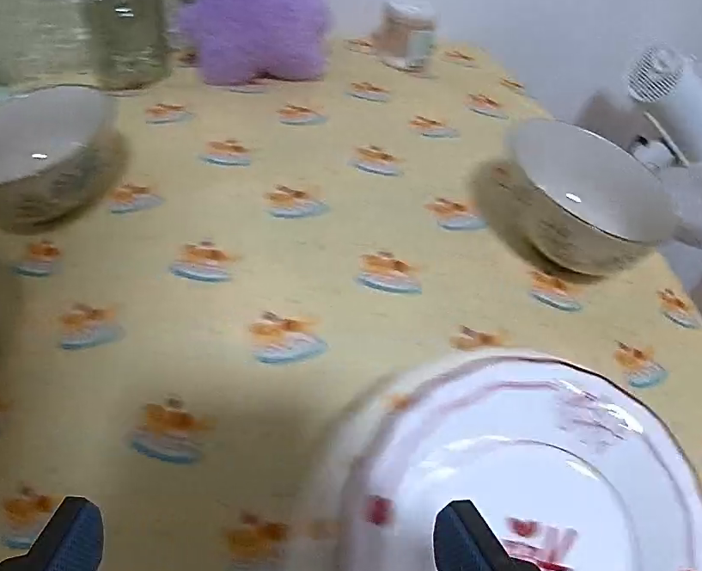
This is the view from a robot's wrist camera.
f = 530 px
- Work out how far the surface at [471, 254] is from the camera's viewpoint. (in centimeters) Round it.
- 35 centimeters
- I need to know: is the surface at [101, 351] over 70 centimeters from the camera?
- no
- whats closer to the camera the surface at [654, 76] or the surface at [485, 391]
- the surface at [485, 391]
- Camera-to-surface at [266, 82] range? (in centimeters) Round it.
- 48 centimeters
